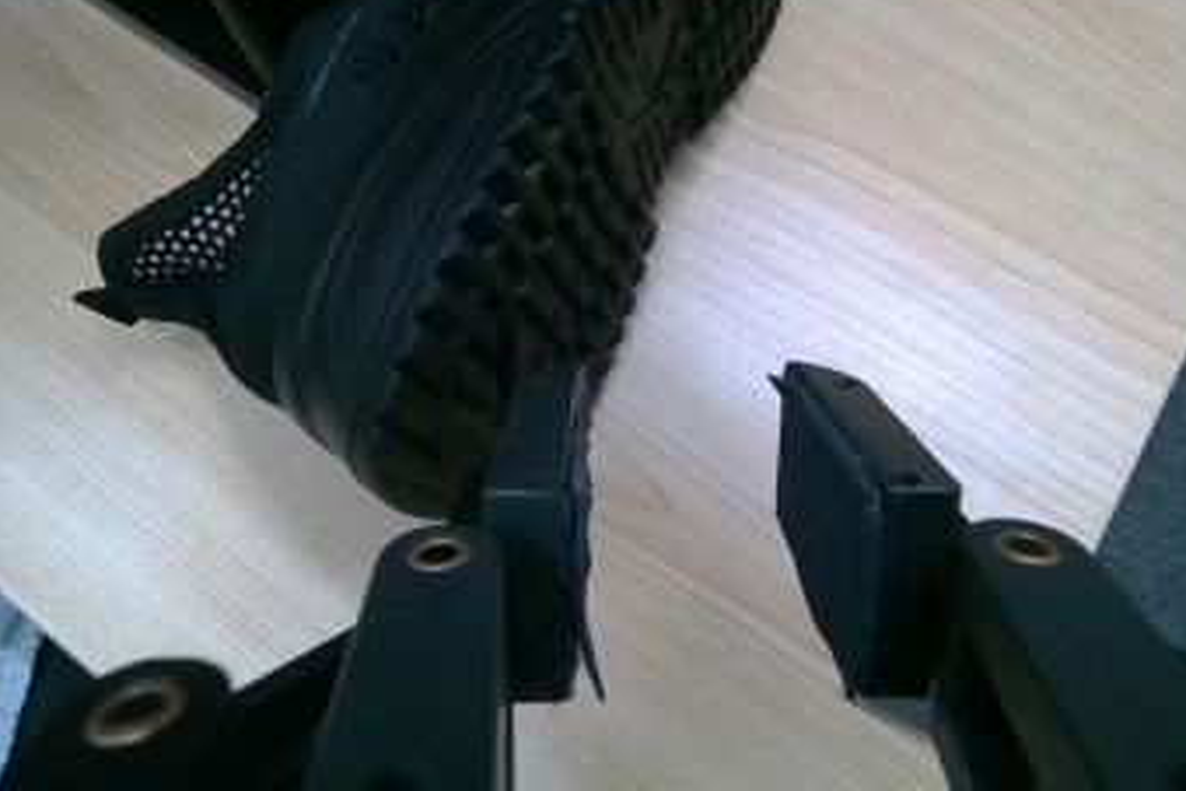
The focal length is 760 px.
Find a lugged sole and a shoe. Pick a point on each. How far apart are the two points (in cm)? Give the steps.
Lugged sole: at (502, 302), depth ≈ 15.3 cm
Shoe: at (397, 250), depth ≈ 14.1 cm
Offset across the image ≈ 2.0 cm
Depth offset = 15.3 − 14.1 = 1.2 cm
Total distance = √(offset across the image² + depth offset²) = √(2.0² + 1.2²) = 2.3 cm
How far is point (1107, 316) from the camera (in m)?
0.228
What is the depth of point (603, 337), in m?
0.200
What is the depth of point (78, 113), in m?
0.246
